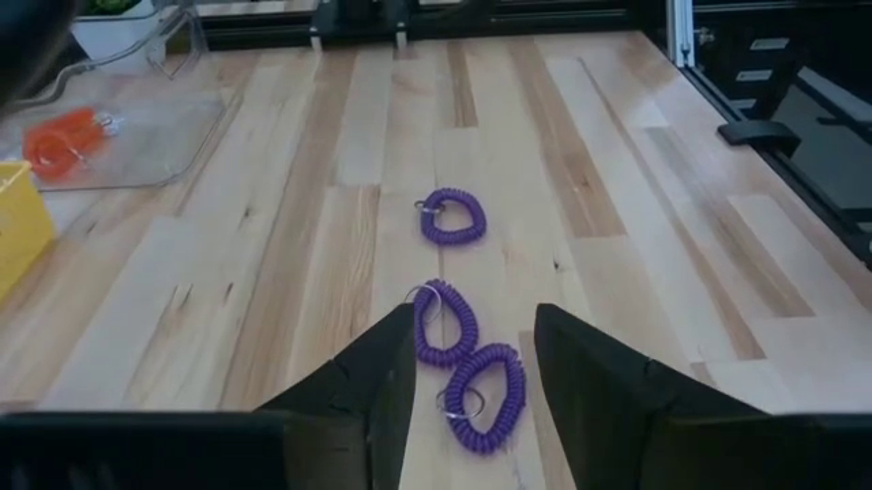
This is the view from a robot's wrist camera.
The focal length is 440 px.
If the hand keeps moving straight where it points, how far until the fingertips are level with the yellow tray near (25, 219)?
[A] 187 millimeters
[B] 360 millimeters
[A]
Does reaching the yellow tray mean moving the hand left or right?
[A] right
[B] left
[B]
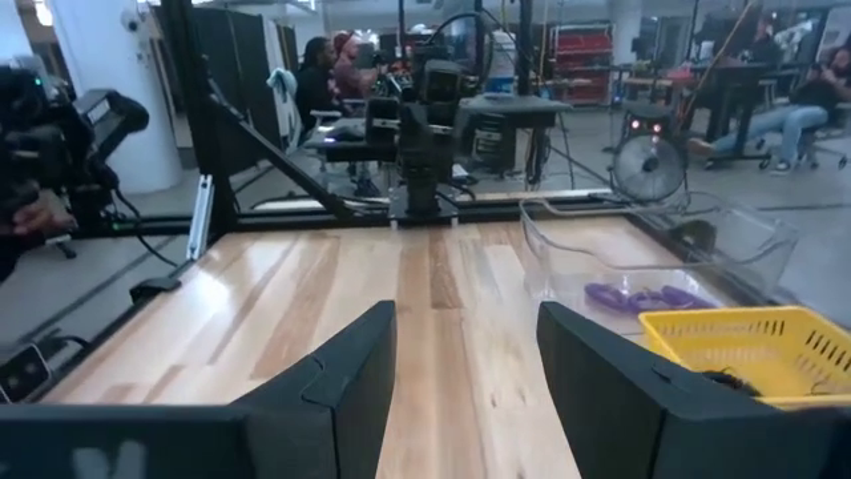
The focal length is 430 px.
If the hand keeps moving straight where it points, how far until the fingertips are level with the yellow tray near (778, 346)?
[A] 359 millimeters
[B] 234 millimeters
[B]
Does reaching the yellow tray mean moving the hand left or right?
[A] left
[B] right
[B]
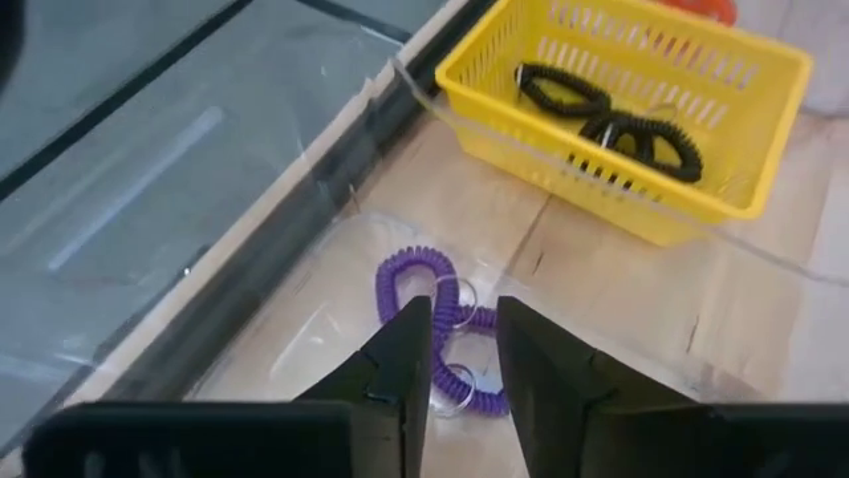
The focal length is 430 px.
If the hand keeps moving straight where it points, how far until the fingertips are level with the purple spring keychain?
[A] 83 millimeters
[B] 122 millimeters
[A]
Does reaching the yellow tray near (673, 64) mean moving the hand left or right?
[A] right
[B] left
[A]
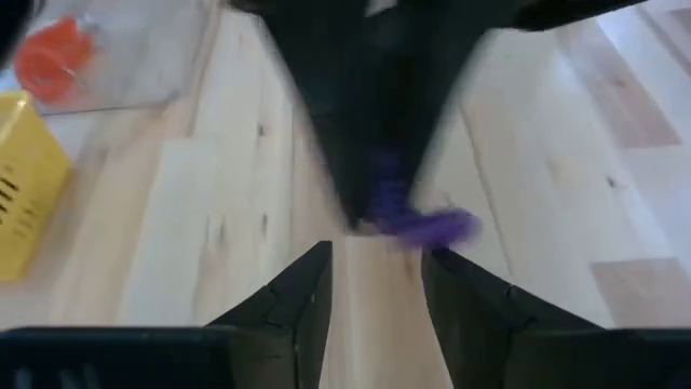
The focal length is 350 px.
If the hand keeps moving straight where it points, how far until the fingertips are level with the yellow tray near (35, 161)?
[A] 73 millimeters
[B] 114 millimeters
[B]
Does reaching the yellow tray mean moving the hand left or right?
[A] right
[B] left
[B]
